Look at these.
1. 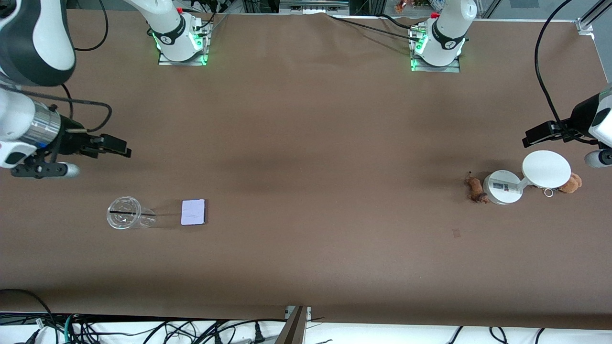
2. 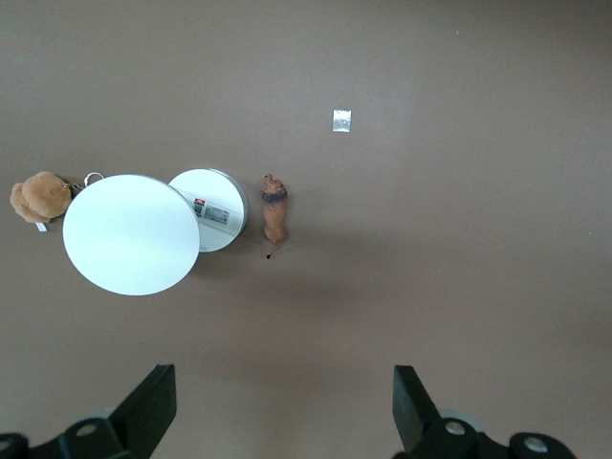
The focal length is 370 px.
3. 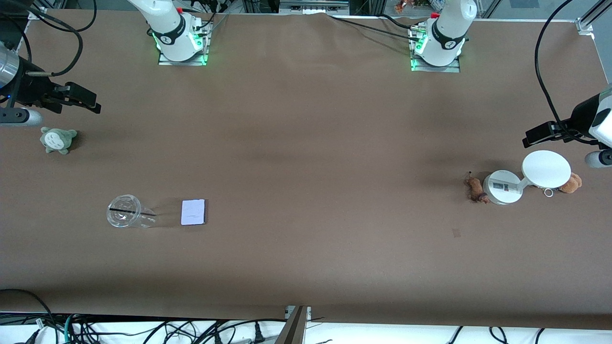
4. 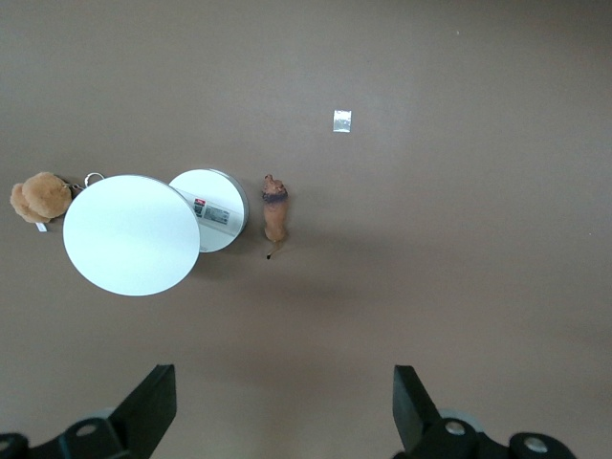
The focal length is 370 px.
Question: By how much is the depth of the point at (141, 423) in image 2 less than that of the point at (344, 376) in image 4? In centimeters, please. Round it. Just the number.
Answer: 49

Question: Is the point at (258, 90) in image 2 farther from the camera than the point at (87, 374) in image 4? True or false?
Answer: false

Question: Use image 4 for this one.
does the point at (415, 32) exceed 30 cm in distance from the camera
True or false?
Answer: true

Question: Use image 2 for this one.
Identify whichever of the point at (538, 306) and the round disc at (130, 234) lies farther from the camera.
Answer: point at (538, 306)

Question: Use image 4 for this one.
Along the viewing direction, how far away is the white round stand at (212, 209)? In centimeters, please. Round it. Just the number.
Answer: 53

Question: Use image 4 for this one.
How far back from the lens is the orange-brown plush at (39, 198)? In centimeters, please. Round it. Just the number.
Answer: 51

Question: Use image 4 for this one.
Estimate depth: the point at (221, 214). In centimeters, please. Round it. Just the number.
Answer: 53

